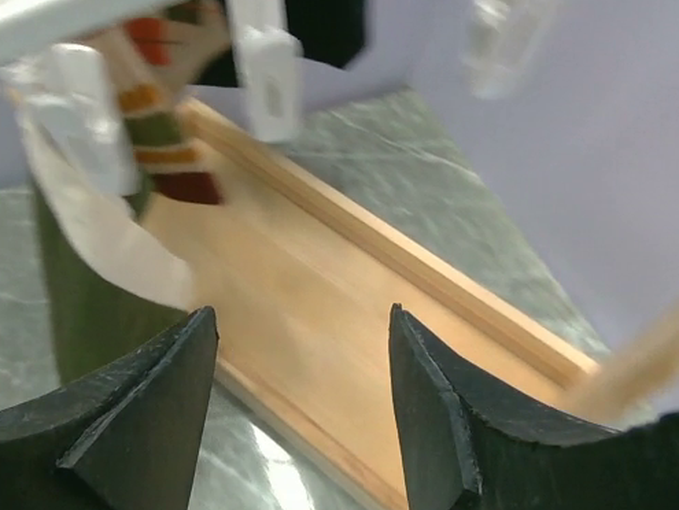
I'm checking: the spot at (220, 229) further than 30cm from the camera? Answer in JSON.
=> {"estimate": true}
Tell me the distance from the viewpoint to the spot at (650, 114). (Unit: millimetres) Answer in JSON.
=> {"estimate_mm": 484}
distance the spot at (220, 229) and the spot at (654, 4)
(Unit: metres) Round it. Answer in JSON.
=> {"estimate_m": 0.48}
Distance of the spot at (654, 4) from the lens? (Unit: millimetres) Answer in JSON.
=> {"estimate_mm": 455}
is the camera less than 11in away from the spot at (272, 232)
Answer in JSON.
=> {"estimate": false}
